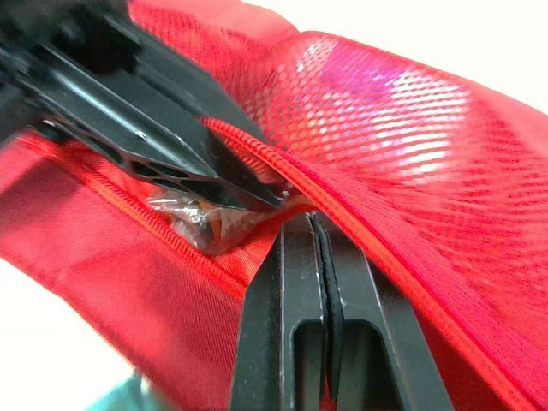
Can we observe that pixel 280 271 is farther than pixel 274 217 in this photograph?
No

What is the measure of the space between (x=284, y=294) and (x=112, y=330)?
2.65 inches

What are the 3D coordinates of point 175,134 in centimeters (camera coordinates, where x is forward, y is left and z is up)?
(8.6, 2.6, 1.8)

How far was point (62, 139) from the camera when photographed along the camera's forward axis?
0.378ft

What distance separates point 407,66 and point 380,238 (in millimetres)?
98

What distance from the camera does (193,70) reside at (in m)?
0.097

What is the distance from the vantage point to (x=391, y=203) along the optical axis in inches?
3.92

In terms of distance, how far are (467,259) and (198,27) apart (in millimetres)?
138

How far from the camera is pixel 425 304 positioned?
0.212 feet

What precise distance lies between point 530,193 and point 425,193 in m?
0.035

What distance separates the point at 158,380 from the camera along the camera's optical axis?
0.094 metres

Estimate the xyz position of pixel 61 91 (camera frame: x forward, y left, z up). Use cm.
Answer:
(8.4, 5.4, 2.9)

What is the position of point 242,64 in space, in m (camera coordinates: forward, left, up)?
(0.137, 0.013, 0.058)

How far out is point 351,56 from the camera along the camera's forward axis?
13.8cm

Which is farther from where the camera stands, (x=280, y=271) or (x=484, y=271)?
(x=484, y=271)

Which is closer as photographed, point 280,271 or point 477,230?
point 280,271

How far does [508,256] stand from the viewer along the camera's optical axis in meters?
0.096

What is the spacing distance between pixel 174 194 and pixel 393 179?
0.072m

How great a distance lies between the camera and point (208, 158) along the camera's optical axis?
89 mm

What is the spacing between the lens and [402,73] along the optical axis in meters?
0.132
